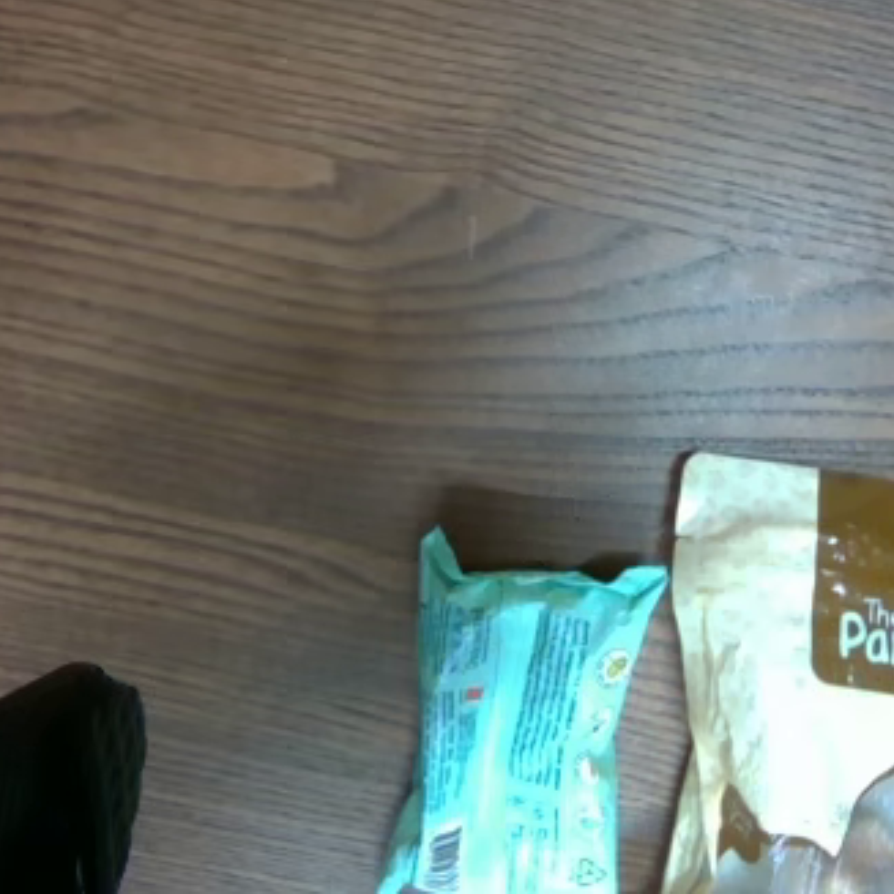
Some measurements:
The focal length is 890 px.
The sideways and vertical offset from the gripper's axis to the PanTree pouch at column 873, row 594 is 10 cm right and 10 cm down.
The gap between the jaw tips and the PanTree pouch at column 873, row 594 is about 21 cm.
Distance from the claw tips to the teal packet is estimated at 18 cm.
